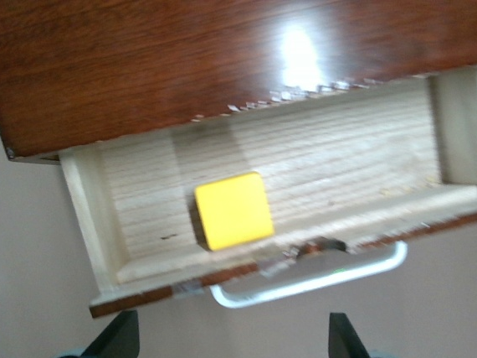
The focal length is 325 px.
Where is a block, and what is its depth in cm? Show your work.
Pixel: (232, 210)
Endpoints: (200, 219), (268, 202)
Apparent span = √((268 - 200)² + (219 - 202)²) = 70 px
Real span ≈ 5.1 cm
Depth = focal length · real span / apparent span = 325 · 5.1 / 70 = 23.7 cm
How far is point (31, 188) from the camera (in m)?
0.376
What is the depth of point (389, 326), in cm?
43.4
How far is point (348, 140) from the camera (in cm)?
28.9
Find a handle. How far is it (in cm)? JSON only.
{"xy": [325, 281], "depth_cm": 27.5}
